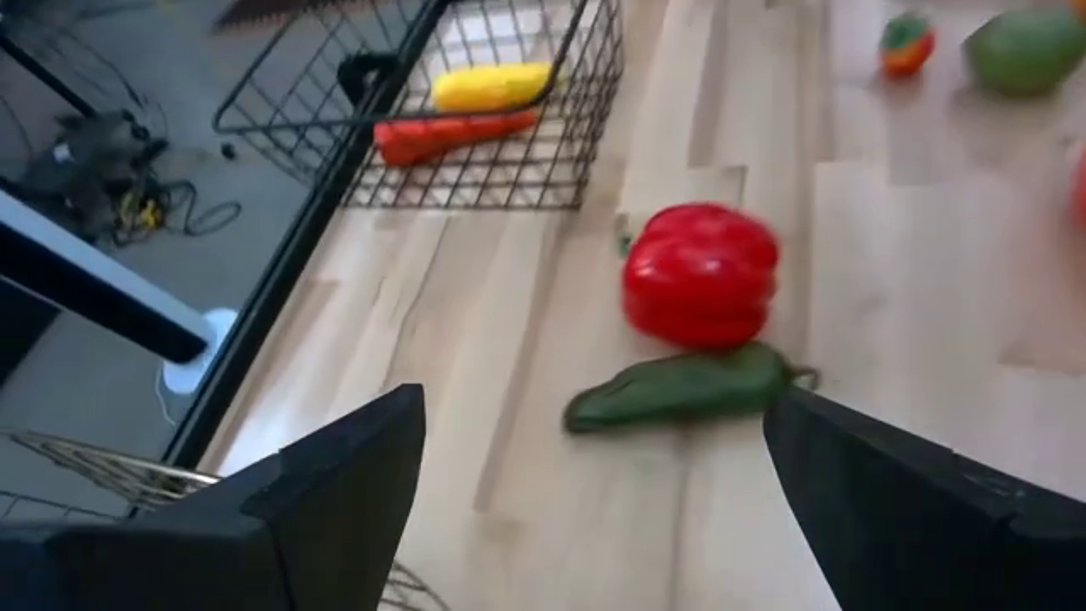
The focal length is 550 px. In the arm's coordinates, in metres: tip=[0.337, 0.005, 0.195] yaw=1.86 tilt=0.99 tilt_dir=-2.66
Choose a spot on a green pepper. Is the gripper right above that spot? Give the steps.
Green pepper: at (681, 389)
Where the gripper would land: (685, 580)
Error right in the image ≈ 0.013 m
Error up in the image ≈ 0.085 m
Image right, in the arm's axes = (cos(yaw), sin(yaw)) = (cos(1.86), sin(1.86)) = (-0.285, 0.958)
Image up, in the arm's axes = (-sin(yaw), cos(yaw)) = (-0.958, -0.285)
Move = error right × image right + error up × image up = 0.013 × (-0.285, 0.958) + 0.085 × (-0.958, -0.285) = (-0.085, -0.012) m
New position = tip + move = (0.337, 0.005) + (-0.085, -0.012) = (0.252, -0.007) m
Distance to move = √((-0.085)² + (-0.012)²) = 0.086 m
Lined up (within 0.02 m)? 0.086 ≥ 0.02, so no
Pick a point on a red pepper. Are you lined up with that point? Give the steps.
Red pepper: at (703, 270)
Where the gripper would land: (685, 580)
Error right in the image ≈ 0.034 m
Error up in the image ≈ 0.131 m
Image right, in the arm's axes = (cos(yaw), sin(yaw)) = (cos(1.86), sin(1.86)) = (-0.285, 0.958)
Image up, in the arm's axes = (-sin(yaw), cos(yaw)) = (-0.958, -0.285)
Move = error right × image right + error up × image up = 0.034 × (-0.285, 0.958) + 0.131 × (-0.958, -0.285) = (-0.135, -0.005) m
New position = tip + move = (0.337, 0.005) + (-0.135, -0.005) = (0.202, 0.000) m
Distance to move = √((-0.135)² + (-0.005)²) = 0.135 m
Lined up (within 0.02 m)? 0.135 ≥ 0.02, so no
